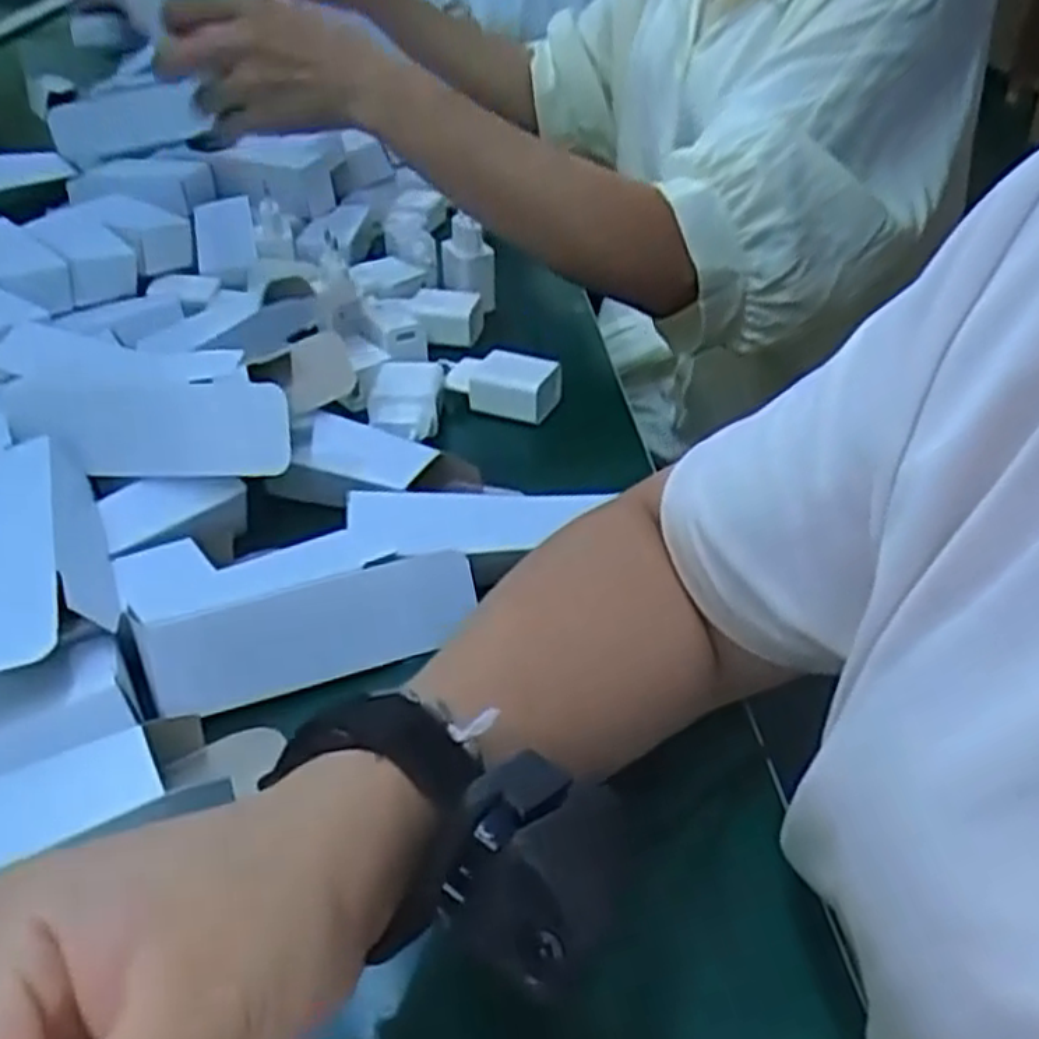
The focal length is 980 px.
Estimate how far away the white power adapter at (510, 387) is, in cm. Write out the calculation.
Edge pixels: (447, 373), (561, 397)
Real size ≈ 7.1 cm
Size in the image = √((561 − 447)² + (397 − 373)²) = 116 px
Distance from the camera = focal length × real size / size in the image = 980 × 7.1 / 116 = 60.0 cm
